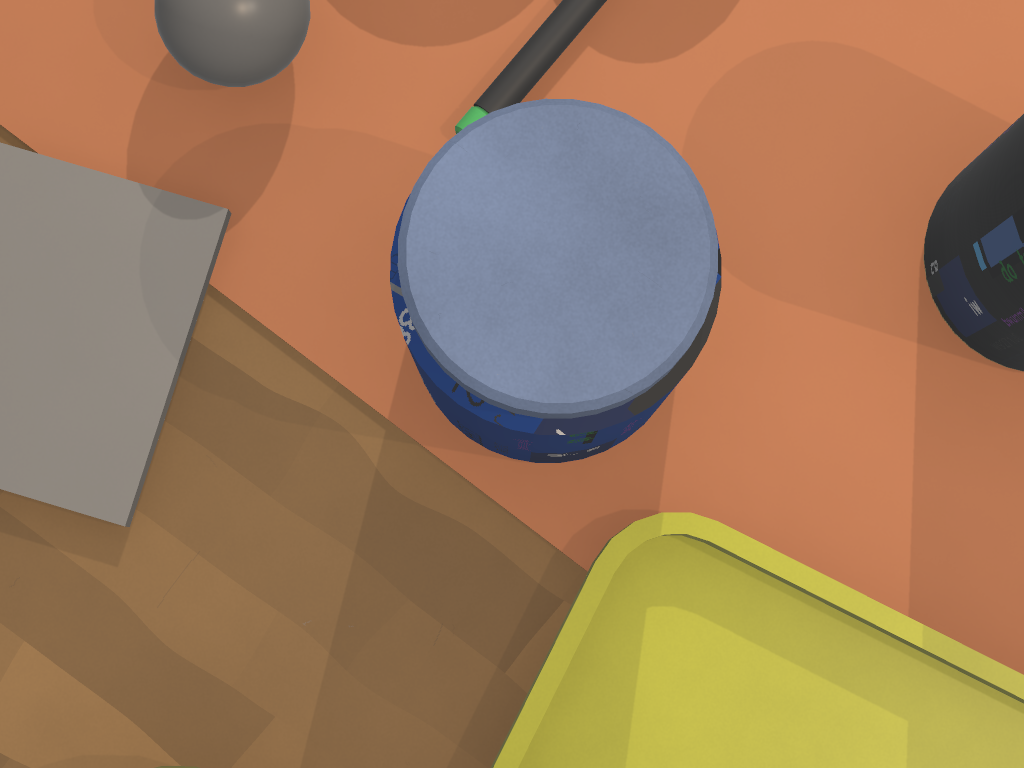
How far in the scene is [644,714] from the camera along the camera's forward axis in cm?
44.3

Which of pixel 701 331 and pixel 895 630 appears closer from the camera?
pixel 701 331

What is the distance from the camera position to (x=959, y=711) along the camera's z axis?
443 millimetres

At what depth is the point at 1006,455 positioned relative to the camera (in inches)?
17.89

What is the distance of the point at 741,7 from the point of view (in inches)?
18.54

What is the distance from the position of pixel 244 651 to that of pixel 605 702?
0.333 feet

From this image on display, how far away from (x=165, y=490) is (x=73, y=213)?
0.272 ft

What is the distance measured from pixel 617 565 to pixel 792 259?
0.10m

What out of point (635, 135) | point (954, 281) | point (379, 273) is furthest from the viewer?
point (379, 273)

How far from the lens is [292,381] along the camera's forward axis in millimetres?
459

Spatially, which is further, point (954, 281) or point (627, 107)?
point (627, 107)

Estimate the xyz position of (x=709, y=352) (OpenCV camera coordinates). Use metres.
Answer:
(0.056, -0.009, 0.458)

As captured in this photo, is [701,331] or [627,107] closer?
[701,331]

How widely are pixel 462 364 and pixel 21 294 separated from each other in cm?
16.8

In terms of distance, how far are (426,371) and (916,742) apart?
0.18 metres

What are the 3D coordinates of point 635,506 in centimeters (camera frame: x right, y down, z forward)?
(3.5, 3.4, 45.3)

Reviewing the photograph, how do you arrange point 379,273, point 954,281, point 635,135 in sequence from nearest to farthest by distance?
point 635,135
point 954,281
point 379,273

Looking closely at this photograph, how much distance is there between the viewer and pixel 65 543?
1.489 feet

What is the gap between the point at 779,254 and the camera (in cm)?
46.2

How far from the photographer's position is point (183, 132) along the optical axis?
46.6 centimetres

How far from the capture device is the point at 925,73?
468 mm

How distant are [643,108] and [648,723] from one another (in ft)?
0.57

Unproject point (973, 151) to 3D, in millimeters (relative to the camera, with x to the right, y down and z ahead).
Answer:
(133, -67, 465)
